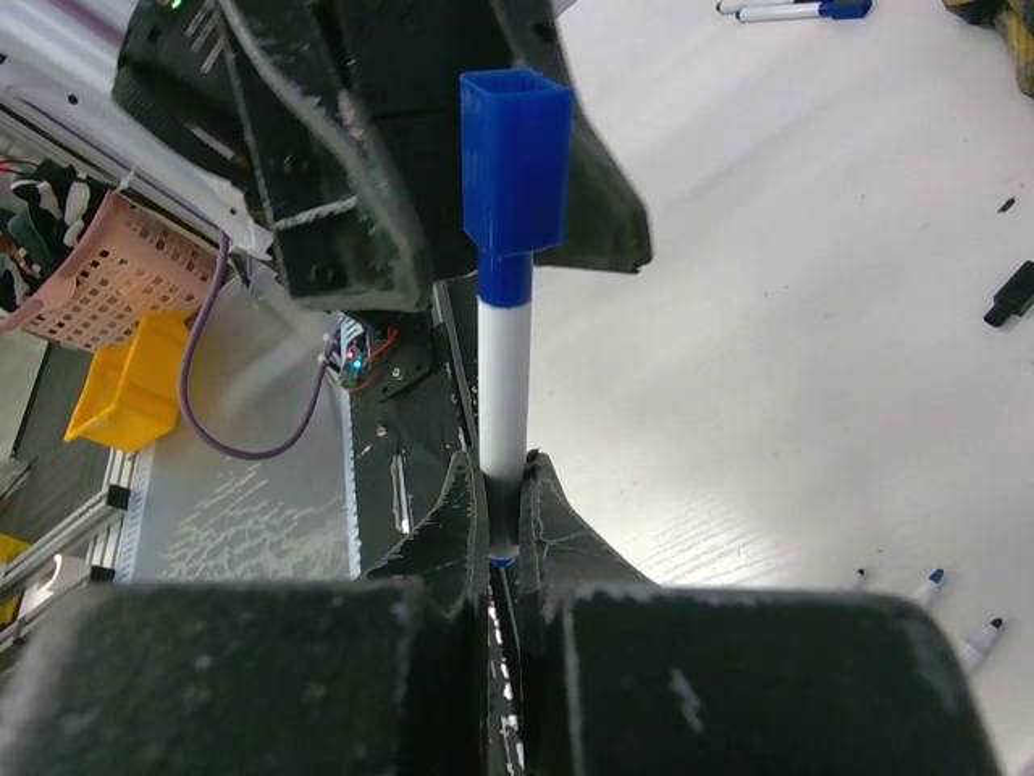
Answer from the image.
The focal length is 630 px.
how long is the thing, the blue cap at (514, 113)
Report lengths in mm. Roughly is fine.
Answer: around 35 mm
I'm curious how wide the blue cap at (514, 113) is. Report lengths in mm. Roughly is fine.
Answer: around 16 mm
